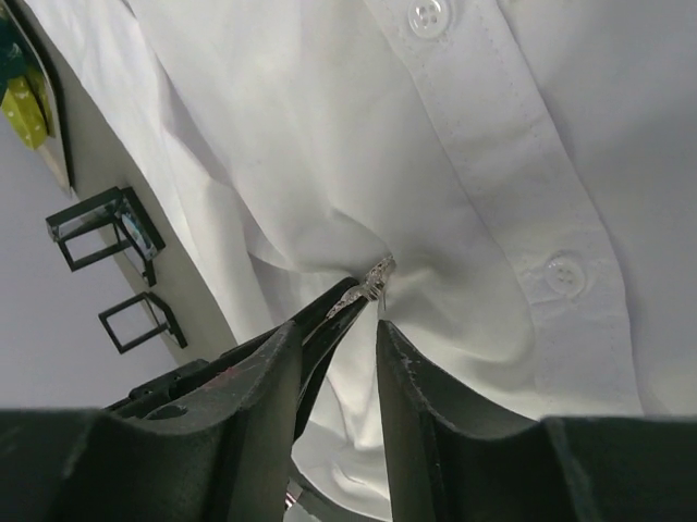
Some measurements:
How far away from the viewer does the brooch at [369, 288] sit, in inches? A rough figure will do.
7 in
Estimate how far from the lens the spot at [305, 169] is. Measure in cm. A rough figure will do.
18 cm
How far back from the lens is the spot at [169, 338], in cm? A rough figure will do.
69 cm
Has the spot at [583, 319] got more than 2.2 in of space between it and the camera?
Yes
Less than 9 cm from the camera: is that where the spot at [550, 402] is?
No
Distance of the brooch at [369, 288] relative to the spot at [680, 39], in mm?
123 mm
